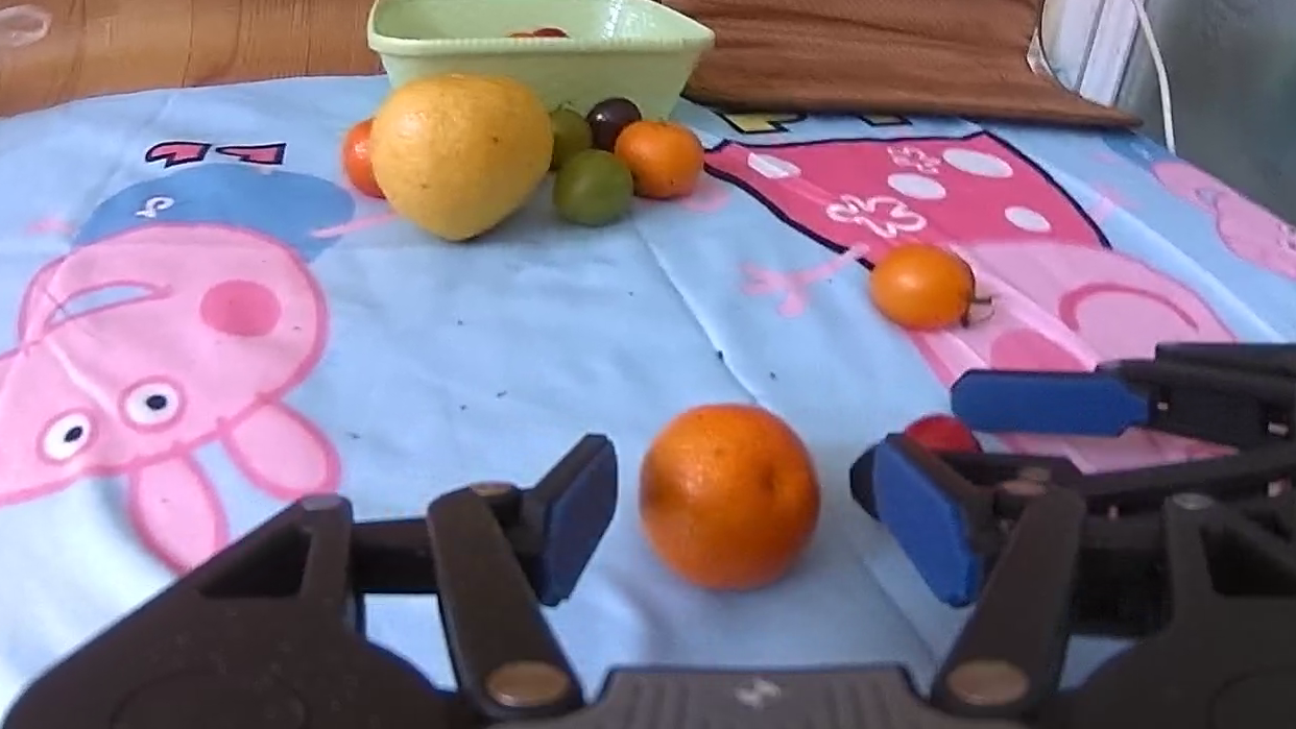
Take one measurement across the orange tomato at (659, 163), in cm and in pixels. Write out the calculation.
Actual size: about 3.2 cm
Edges: (659, 121), (659, 198)
Size in pixels = 198 - 121 = 77 px
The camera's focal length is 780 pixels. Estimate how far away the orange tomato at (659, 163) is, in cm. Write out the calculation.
Depth = focal length * actual size / size in pixels = 780 * 3.2 / 77 = 32.4 cm
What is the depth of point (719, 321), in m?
0.251
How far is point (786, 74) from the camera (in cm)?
48.7
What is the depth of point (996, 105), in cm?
48.1
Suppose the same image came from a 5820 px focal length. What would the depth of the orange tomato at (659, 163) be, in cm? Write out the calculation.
Depth = focal length * actual size / size in pixels = 5820 * 3.2 / 77 = 241.9 cm
